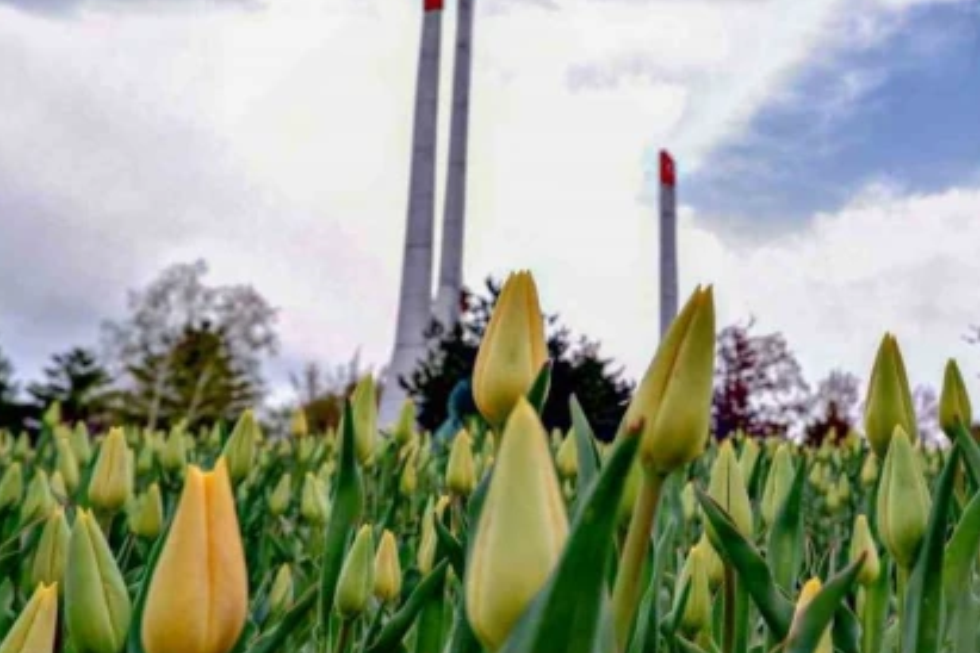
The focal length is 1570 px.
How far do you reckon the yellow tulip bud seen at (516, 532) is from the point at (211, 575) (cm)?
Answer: That's roughly 9.5 cm.
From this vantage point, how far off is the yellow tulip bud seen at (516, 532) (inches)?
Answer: Around 15.4 in.
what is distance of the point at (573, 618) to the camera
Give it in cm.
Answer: Somewhere near 36.8 cm.
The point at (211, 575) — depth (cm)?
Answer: It's 42.7 cm away.
